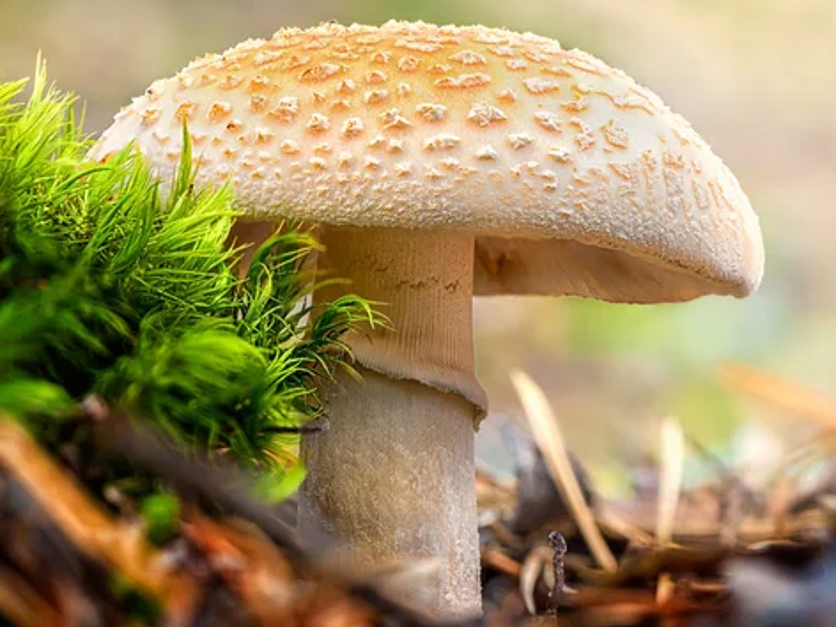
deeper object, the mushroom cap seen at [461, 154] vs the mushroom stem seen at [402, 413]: The mushroom stem.
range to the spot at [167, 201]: 24 centimetres.
